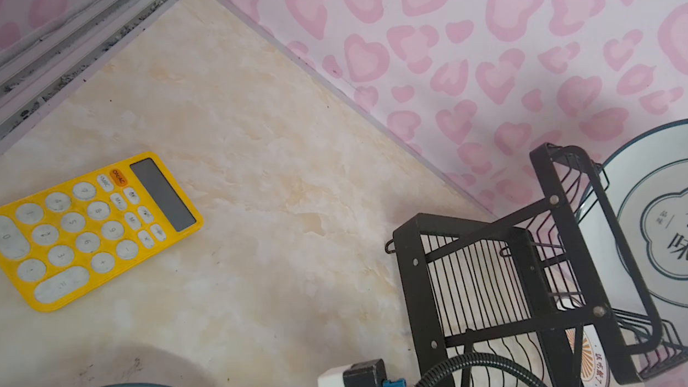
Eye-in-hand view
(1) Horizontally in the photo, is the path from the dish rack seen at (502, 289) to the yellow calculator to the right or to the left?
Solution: left
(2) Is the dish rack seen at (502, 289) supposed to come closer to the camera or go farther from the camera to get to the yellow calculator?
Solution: closer
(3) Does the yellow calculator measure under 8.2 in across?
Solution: yes
